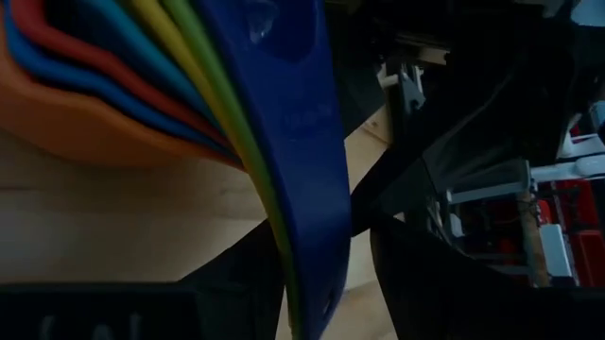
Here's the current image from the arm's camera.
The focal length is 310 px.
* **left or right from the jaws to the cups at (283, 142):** left
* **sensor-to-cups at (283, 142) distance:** 6.6 cm
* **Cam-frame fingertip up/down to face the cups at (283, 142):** up
